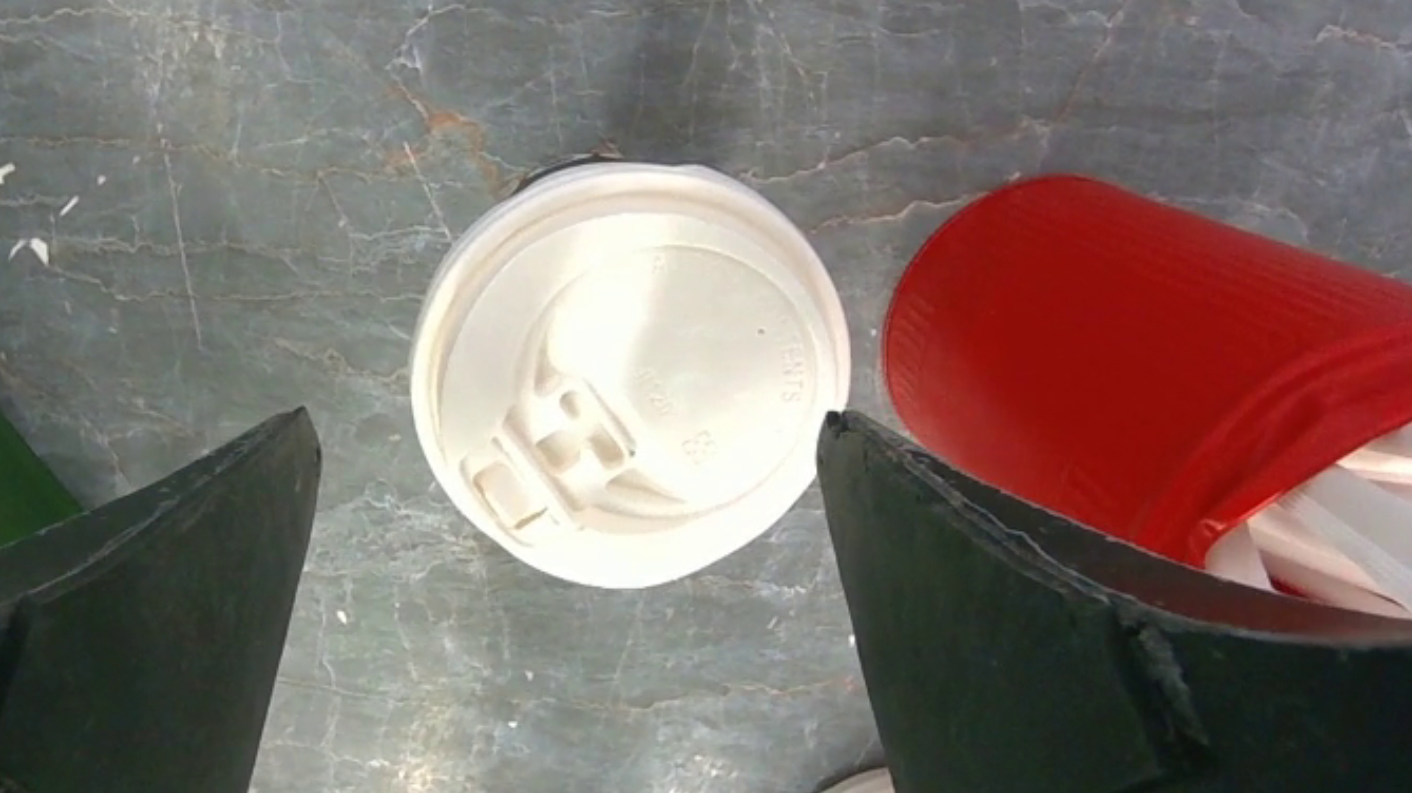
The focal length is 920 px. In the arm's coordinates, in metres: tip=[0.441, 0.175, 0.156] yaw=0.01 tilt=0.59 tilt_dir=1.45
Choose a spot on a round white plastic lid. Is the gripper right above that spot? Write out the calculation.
Round white plastic lid: pixel (634, 334)
Spot straight below the gripper: (555, 370)
Error right in the picture ≈ 0.015 m
Error up in the picture ≈ 0.007 m
Picture right, in the arm's axes = (cos(yaw), sin(yaw)) = (cos(0.01), sin(0.01)) = (1.000, 0.010)
Picture up, in the arm's axes = (-sin(yaw), cos(yaw)) = (-0.010, 1.000)
Move = error right × picture right + error up × picture up = 0.015 × (1.000, 0.010) + 0.007 × (-0.010, 1.000) = (0.015, 0.007) m
Target = tip + move = (0.441, 0.175) + (0.015, 0.007) = (0.456, 0.182) m
Distance to move = √(0.015² + 0.007²) = 0.017 m
Lined up (within 0.02 m)? 0.017 < 0.02, so yes
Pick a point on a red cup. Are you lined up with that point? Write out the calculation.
Red cup: pixel (1149, 361)
Spot straight below the gripper: (555, 370)
Error right in the picture ≈ 0.128 m
Error up in the picture ≈ -0.005 m
Picture right, in the arm's axes = (cos(yaw), sin(yaw)) = (cos(0.01), sin(0.01)) = (1.000, 0.010)
Picture up, in the arm's axes = (-sin(yaw), cos(yaw)) = (-0.010, 1.000)
Move = error right × picture right + error up × picture up = 0.128 × (1.000, 0.010) + (-0.005) × (-0.010, 1.000) = (0.128, -0.004) m
Target = tip + move = (0.441, 0.175) + (0.128, -0.004) = (0.569, 0.171) m
Distance to move = √(0.128² + (-0.004)²) = 0.128 m
Lined up (within 0.02 m)? 0.128 ≥ 0.02, so no
